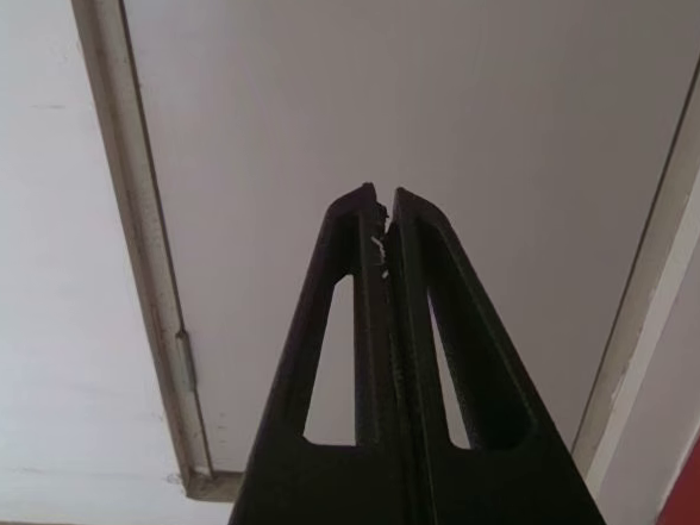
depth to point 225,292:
0.856 m
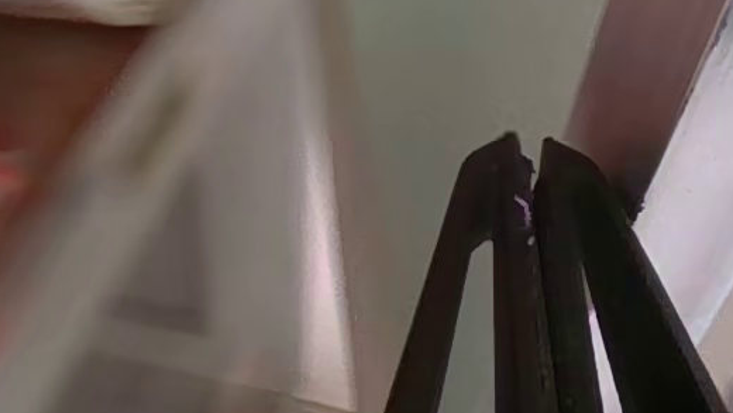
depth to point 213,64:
0.611 m
